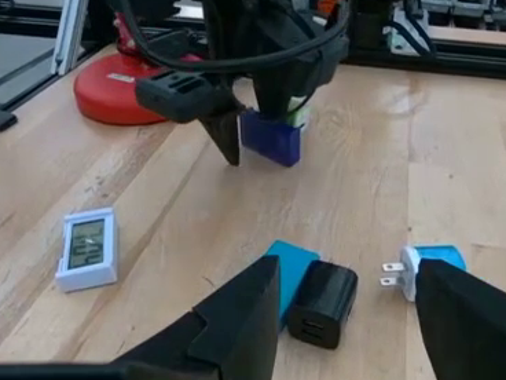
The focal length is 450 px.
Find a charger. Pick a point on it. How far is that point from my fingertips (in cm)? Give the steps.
Where the fingertips would meet: pixel (346, 275), depth ≈ 10.9 cm
Charger: pixel (322, 300), depth ≈ 25.2 cm
Forward = object depth - fingertip depth = 25.2 - 10.9 = 14.3 cm
Right of the fingertips ≈ 0.0 cm
Down from the fingertips ≈ 3.9 cm
Total distance = √(forward² + right² + down²) = √(14.3² + 0.0² + 3.9²) = 14.8 cm
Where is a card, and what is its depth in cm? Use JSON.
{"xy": [290, 270], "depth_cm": 28.5}
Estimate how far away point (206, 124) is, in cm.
36.7
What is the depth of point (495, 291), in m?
0.084
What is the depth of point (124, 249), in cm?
32.1
